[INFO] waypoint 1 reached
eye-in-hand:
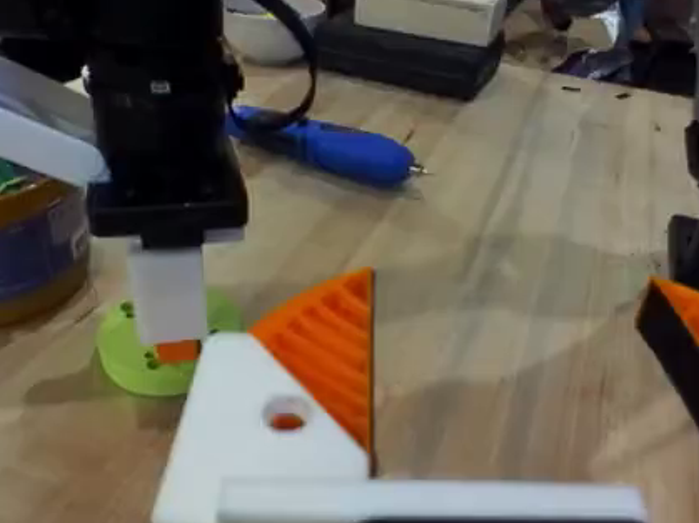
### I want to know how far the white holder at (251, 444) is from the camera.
12.5 centimetres

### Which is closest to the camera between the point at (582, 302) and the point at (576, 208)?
The point at (582, 302)

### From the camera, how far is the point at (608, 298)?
46.7 centimetres

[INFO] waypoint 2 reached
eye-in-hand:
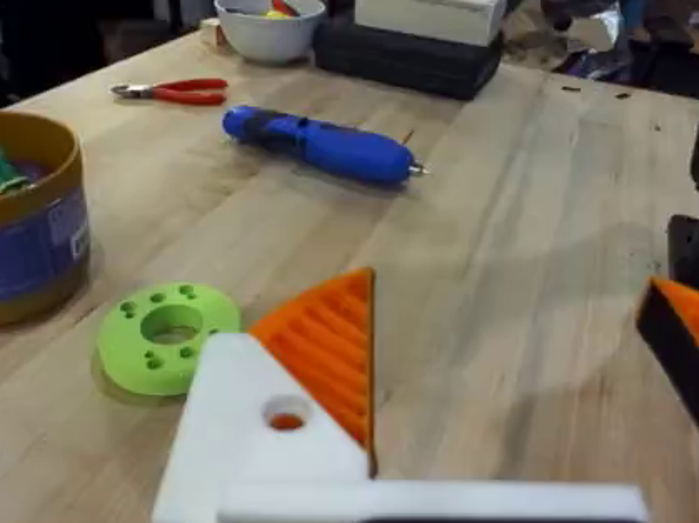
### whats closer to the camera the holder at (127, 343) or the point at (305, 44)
The holder at (127, 343)

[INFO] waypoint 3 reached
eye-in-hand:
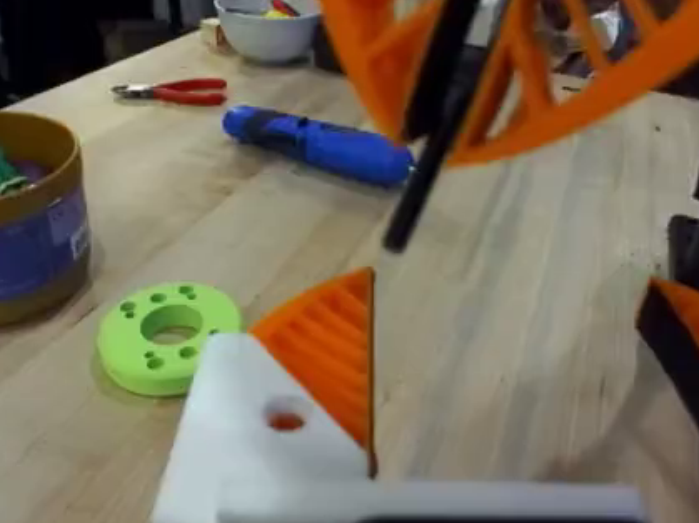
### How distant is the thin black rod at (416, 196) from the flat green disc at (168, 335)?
31.0 centimetres

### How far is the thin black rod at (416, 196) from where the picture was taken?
12.7 centimetres

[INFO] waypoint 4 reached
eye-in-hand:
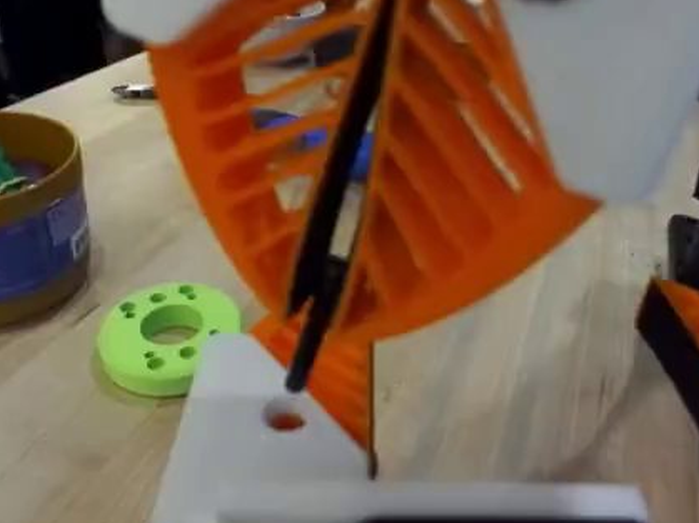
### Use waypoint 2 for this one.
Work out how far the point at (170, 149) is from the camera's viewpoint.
62.6 centimetres

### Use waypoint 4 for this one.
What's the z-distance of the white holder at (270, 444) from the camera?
11.2 centimetres

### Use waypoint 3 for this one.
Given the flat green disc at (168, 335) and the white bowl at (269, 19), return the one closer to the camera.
The flat green disc

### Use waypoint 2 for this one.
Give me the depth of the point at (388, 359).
40.0 centimetres

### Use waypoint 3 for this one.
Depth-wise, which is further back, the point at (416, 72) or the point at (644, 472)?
The point at (644, 472)

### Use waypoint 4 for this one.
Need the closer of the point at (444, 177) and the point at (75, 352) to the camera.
The point at (444, 177)

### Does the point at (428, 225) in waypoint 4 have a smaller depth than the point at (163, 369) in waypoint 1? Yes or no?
Yes

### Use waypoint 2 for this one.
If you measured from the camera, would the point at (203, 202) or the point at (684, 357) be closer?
The point at (684, 357)

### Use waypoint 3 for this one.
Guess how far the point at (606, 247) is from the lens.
52.8 centimetres

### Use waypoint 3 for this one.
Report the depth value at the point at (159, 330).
40.0 centimetres

